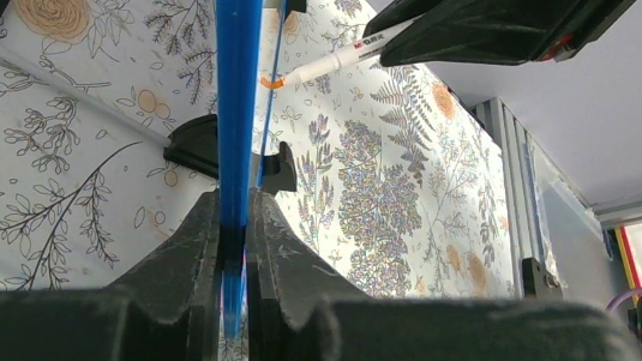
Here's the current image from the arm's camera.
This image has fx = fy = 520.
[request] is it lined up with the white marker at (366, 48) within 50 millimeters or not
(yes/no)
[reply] No
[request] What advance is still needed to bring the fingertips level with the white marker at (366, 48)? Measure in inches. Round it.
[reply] 4 inches
